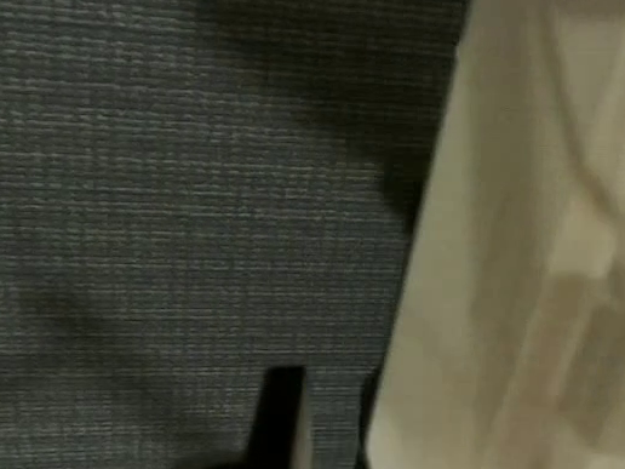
- Estimate the real-world distance between point (x=152, y=124) and point (x=5, y=45). Tell me briefly.
- Straight line: 13.2 cm.
- Let me check the distance from point (x=179, y=190) to point (x=277, y=161). Tell me briefly.
- Just about 9.6 cm.
- If I'm looking through this camera, how far away is point (x=277, y=161)? Tell me briefly.
- Approximately 85.9 cm.
- Please report the distance between the lens and point (x=64, y=18). Tell me briefly.
- Point (x=64, y=18) sits about 77.7 cm away.
